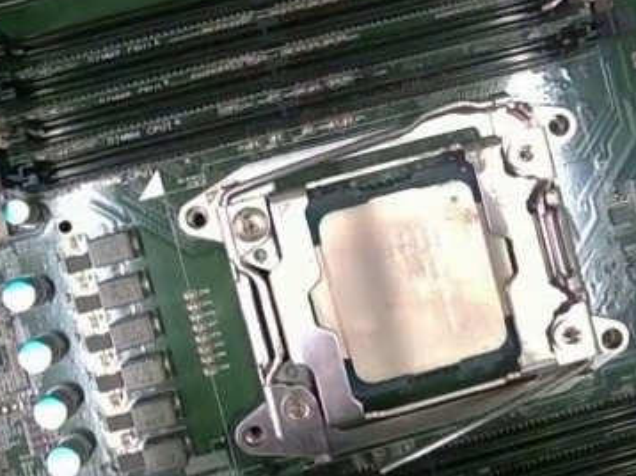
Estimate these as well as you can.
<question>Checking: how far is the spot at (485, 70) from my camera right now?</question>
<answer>0.178 meters</answer>
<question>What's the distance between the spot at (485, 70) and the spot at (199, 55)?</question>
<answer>0.072 meters</answer>
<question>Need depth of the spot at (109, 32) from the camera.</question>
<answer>0.171 meters</answer>
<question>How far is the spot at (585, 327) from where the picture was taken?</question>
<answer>0.179 meters</answer>
